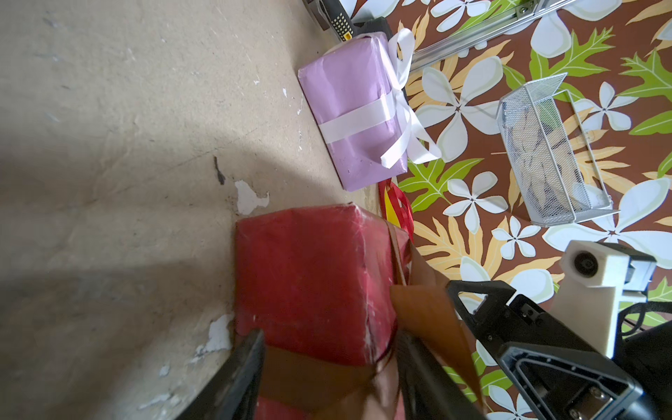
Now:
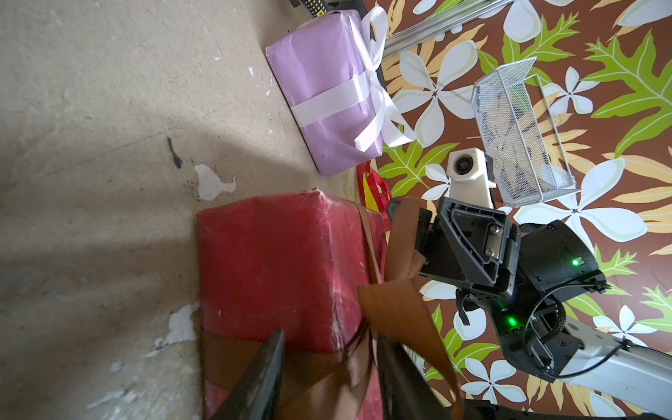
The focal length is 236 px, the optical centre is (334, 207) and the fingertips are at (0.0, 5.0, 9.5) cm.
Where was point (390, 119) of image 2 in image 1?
[416, 136]
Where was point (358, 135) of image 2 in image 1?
[385, 153]
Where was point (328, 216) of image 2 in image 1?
[363, 229]
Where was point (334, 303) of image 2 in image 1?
[367, 315]
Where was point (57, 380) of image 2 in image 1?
[118, 380]
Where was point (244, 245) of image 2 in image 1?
[280, 254]
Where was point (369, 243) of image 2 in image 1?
[397, 259]
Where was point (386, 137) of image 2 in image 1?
[411, 154]
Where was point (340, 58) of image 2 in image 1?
[369, 79]
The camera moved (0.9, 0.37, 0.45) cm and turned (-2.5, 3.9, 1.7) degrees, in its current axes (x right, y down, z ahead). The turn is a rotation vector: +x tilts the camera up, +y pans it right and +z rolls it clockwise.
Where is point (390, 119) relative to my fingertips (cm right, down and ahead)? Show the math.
In image 1: (416, 136)
Lens distortion: small
With the camera's turn undone = (416, 136) rotated by (2.5, -3.9, -1.7) degrees = (397, 124)
Shift in x = 397 − 390 = 7 px, too small to triangulate
Estimated depth ≈ 27.6 cm
Right of the camera ≈ 6.6 cm
Down from the camera ≈ -9.7 cm
Offset = (right, down, depth) − fingertips = (6.6, -9.7, 27.6) − (0.0, 5.0, 9.5) = (6.6, -14.7, 18.1) cm
Would the fingertips close on that exact spot? no
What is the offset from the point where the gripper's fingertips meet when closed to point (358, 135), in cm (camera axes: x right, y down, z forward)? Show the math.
In image 1: (385, 153)
Lens distortion: small
With the camera's turn undone = (385, 153) rotated by (2.5, -3.9, -1.7) degrees = (367, 142)
Shift in x = 367 − 358 = 9 px, too small to triangulate
Estimated depth ≈ 23.2 cm
Right of the camera ≈ 2.4 cm
Down from the camera ≈ -6.7 cm
Offset = (right, down, depth) − fingertips = (2.4, -6.7, 23.2) − (0.0, 5.0, 9.5) = (2.4, -11.7, 13.7) cm
Would the fingertips close on that exact spot? no
